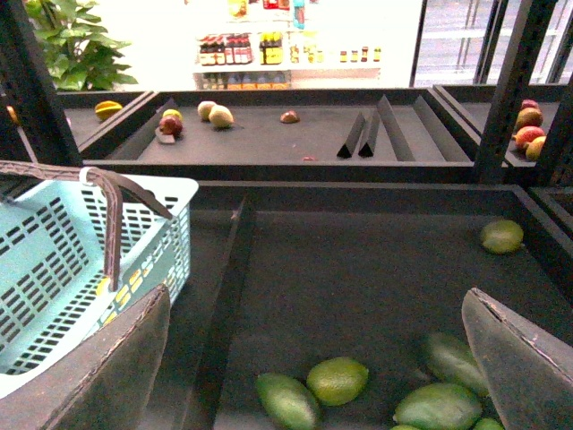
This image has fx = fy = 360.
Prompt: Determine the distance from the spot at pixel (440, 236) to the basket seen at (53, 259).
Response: Around 77.4 centimeters

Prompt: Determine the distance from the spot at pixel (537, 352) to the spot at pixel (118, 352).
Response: Around 8.7 centimeters

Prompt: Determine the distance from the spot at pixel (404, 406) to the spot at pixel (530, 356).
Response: Around 41.1 centimeters

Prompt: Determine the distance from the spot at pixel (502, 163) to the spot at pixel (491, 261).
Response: Around 26.7 centimeters

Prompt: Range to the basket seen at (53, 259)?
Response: Around 62.9 centimeters

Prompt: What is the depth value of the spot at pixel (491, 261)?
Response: Around 71.4 centimeters

